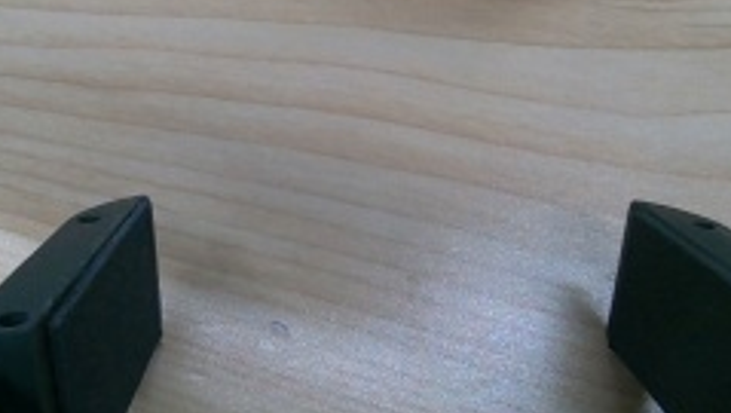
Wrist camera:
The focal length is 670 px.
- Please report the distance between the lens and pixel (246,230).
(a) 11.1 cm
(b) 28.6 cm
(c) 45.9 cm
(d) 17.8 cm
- (a) 11.1 cm
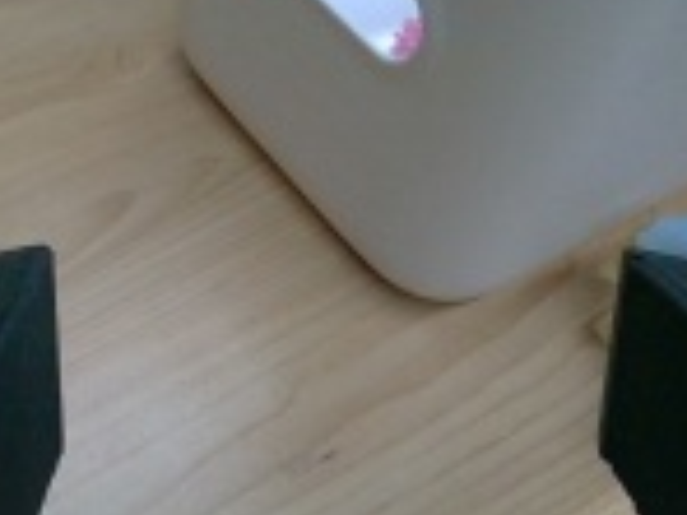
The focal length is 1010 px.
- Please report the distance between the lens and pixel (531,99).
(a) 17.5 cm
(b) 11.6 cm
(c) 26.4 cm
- (c) 26.4 cm
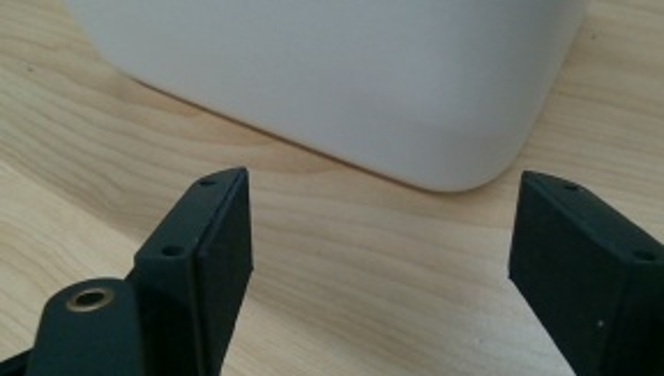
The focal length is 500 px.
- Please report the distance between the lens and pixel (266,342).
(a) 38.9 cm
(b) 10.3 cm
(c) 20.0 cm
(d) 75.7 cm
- (c) 20.0 cm
